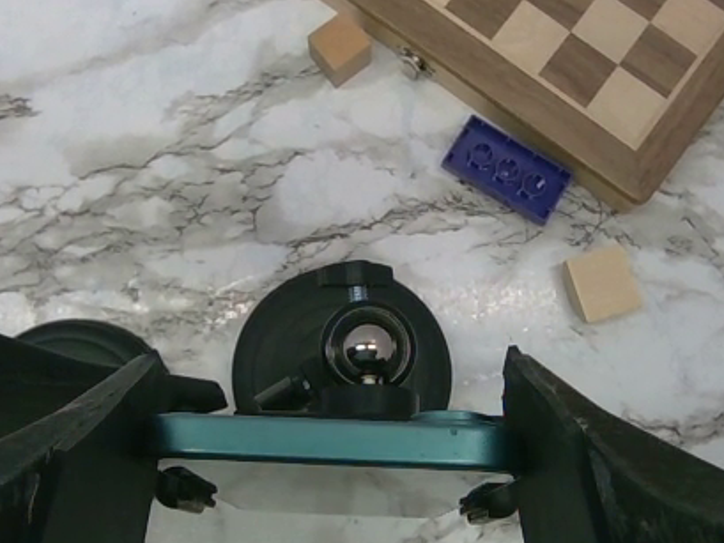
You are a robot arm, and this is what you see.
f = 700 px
The Euclidean distance from the surface at x=167, y=289 to the phone located at x=326, y=439 measures 0.277m.
Looking through the camera, the phone located at x=326, y=439 is about 0.117m away.
Seen from the camera, the surface at x=501, y=204 lies at a depth of 0.380m.
The depth of the stand located at x=344, y=354 is 0.192m.
Checking the surface at x=539, y=524 against the blue brick located at x=505, y=170, the farther from the camera turns out to be the blue brick located at x=505, y=170.
The range from the camera to the surface at x=298, y=76 is 0.391m.
